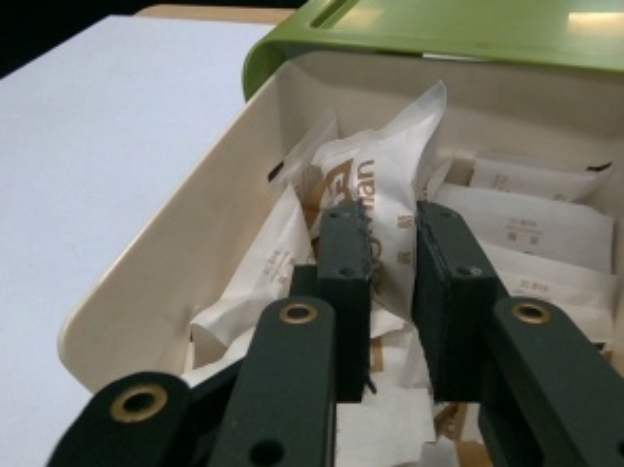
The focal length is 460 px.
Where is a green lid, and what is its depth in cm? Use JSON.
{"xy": [601, 15], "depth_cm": 14.6}
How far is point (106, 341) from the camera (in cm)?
11.6
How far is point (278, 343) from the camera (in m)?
0.065
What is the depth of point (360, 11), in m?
0.174
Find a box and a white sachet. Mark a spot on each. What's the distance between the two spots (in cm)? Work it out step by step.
Box: at (557, 104), depth ≈ 15.3 cm
White sachet: at (504, 172), depth ≈ 16.9 cm
Offset across the image ≈ 2.4 cm
Depth offset = 16.9 − 15.3 = 1.6 cm
Distance = √(offset across the image² + depth offset²) = √(2.4² + 1.6²) = 2.9 cm
